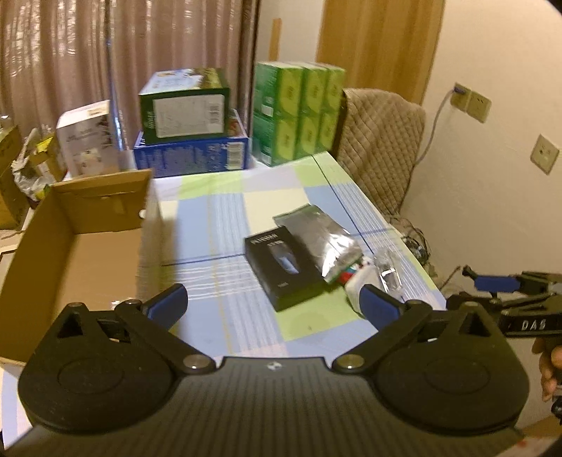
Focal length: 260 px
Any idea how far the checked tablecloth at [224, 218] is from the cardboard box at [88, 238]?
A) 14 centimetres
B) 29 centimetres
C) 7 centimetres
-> B
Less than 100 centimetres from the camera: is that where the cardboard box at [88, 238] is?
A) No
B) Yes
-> B
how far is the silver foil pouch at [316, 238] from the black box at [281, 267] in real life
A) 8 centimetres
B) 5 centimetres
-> A
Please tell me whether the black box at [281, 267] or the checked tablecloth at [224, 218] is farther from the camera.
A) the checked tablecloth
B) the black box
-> A
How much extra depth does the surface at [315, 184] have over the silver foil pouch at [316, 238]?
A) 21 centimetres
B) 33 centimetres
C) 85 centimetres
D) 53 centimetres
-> A
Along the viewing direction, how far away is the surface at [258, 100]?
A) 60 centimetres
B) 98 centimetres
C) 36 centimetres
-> A
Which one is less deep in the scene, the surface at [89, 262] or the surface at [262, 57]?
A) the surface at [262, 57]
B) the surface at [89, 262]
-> B
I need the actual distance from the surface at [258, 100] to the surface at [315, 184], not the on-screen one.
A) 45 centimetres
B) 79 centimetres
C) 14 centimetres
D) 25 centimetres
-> D
